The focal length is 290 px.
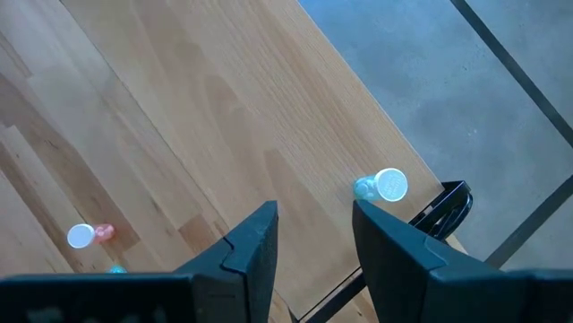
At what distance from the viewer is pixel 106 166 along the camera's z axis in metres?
0.400

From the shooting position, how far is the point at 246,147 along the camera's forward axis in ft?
0.921

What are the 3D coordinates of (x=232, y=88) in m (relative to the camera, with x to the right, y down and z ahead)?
(-0.060, -0.073, 0.287)

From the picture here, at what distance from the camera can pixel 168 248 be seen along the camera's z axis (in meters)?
0.395

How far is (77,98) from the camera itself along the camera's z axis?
40.8 centimetres

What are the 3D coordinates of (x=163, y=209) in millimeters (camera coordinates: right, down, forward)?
(-180, 65, 402)

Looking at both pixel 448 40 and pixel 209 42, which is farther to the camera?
pixel 448 40

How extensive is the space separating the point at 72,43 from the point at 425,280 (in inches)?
21.19

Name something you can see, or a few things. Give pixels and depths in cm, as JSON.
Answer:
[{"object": "pale green bottle", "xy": [380, 186], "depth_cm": 22.6}]

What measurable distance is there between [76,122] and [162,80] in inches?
8.55

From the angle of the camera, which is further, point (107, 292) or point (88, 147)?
point (88, 147)

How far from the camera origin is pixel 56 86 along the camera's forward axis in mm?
407

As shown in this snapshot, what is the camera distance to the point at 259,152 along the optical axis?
0.282 meters

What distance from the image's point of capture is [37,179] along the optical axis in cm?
38.5

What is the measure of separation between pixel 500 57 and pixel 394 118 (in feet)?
2.279

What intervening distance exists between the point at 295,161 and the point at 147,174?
240mm

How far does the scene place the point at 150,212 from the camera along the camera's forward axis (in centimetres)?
39.9

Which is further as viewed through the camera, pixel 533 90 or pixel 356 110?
pixel 533 90
